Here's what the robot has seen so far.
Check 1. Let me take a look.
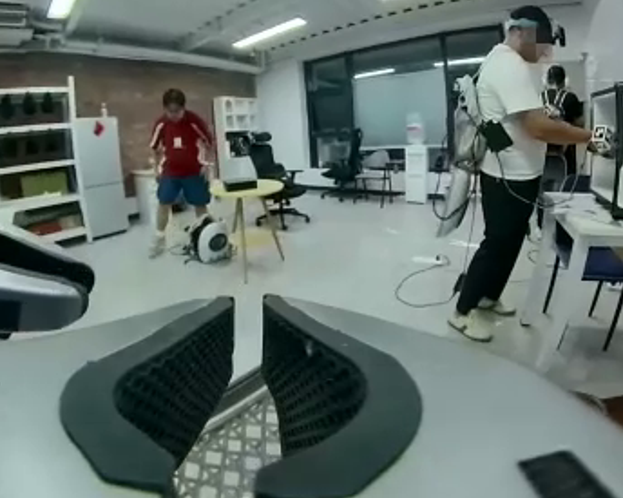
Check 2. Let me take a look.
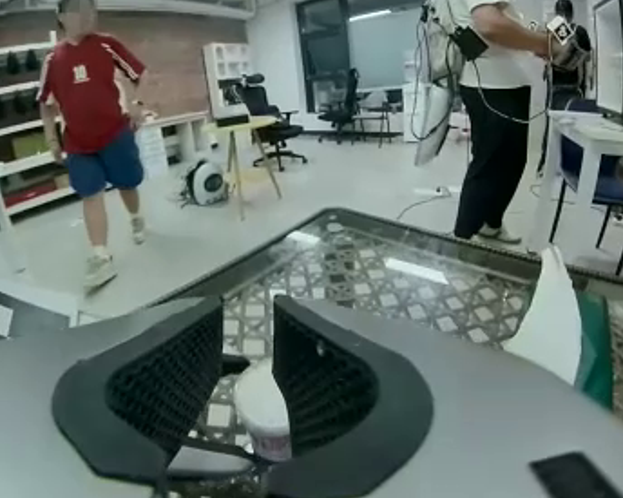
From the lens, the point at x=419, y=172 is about two hundred seventy-five centimetres away.
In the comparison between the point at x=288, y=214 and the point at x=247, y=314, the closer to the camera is the point at x=247, y=314.
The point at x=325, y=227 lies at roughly fifty-five centimetres from the camera.
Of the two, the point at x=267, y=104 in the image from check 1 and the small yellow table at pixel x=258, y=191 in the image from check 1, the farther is the point at x=267, y=104 in the image from check 1.
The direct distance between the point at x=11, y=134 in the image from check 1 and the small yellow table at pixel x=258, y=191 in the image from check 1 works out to two hundred seventy-seven centimetres.
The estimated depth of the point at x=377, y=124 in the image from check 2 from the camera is four hundred fifteen centimetres.
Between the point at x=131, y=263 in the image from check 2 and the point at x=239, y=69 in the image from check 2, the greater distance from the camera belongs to the point at x=239, y=69 in the image from check 2.
